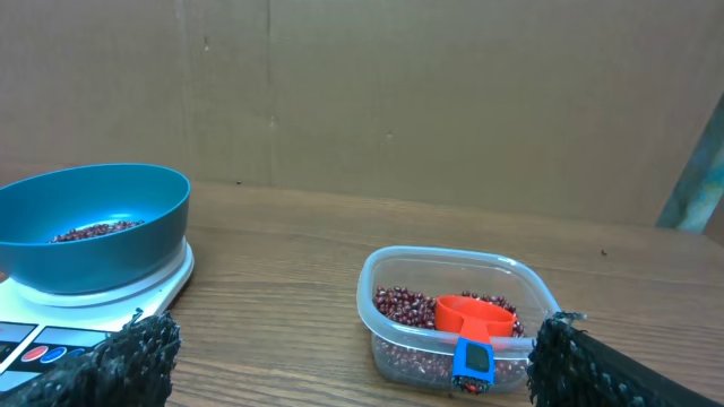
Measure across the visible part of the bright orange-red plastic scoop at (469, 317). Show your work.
Real size ~ 5.9 cm
Endpoints: (436, 307), (512, 331)
Apparent size = sqrt((512 - 436)**2 + (331 - 307)**2) = 80 px
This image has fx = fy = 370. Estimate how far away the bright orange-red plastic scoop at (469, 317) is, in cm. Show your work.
Depth = focal length * real size / apparent size = 370 * 5.9 / 80 = 27.3 cm
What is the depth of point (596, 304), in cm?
41.0
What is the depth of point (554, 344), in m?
0.087
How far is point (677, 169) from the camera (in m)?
0.568
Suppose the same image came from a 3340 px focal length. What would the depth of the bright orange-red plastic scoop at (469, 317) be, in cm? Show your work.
Depth = focal length * real size / apparent size = 3340 * 5.9 / 80 = 246.3 cm
